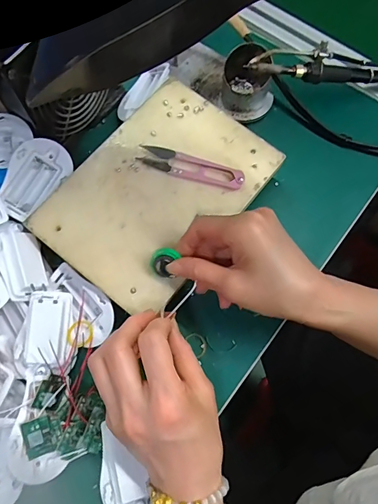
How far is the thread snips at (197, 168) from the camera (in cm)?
36.1
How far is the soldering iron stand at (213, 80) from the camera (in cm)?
42.3
